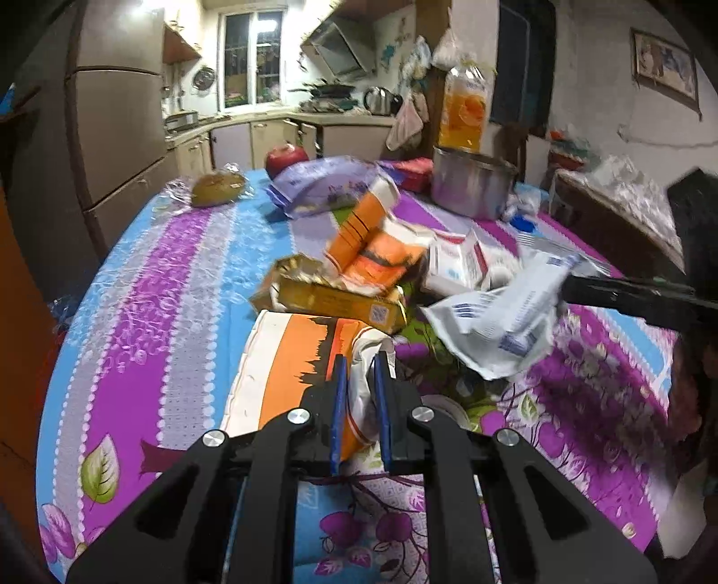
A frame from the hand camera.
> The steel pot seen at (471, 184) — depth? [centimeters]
35.0 cm.
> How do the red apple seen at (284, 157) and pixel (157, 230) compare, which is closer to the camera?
Pixel (157, 230).
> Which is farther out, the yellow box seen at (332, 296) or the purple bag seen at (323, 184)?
The purple bag.
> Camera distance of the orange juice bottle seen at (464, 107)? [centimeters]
42.5 cm.
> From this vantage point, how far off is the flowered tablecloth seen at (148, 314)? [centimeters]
19.5 cm.
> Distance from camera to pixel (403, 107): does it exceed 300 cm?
Nope.
